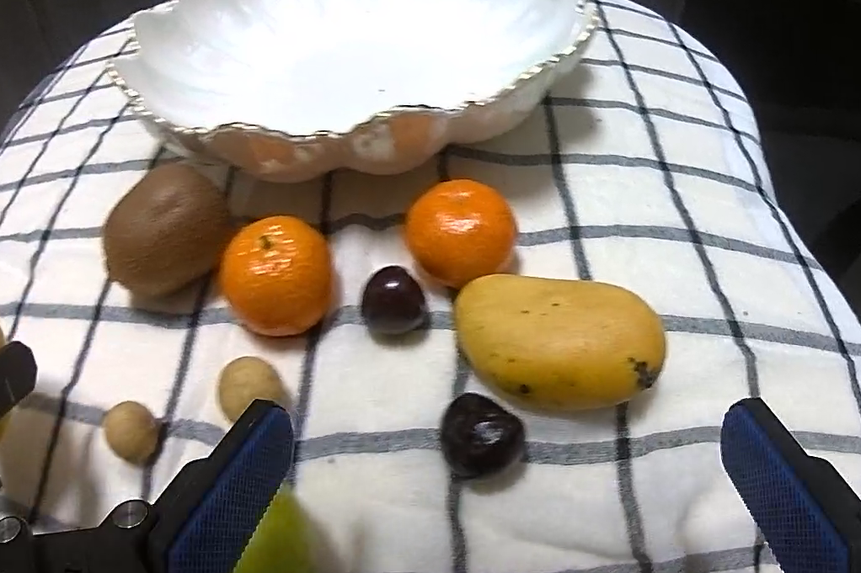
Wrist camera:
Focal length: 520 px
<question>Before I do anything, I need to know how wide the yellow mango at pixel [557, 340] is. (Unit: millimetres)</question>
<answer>46</answer>
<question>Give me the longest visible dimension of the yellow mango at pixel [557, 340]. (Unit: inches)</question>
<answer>2.9</answer>
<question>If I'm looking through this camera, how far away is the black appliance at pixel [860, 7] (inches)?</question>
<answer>16.1</answer>
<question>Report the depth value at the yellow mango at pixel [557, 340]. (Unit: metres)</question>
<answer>0.169</answer>
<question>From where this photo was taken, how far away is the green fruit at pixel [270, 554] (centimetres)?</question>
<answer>11.1</answer>
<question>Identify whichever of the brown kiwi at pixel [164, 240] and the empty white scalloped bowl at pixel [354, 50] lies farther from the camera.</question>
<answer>empty white scalloped bowl</answer>
